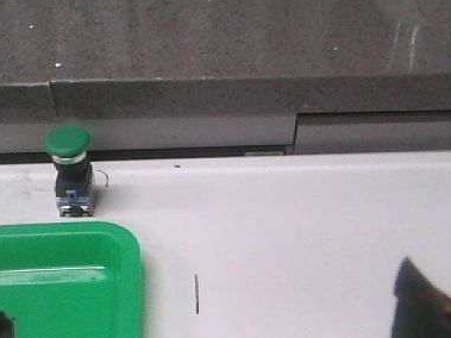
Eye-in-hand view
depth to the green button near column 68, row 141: 48 centimeters.
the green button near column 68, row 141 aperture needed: 4 centimeters.
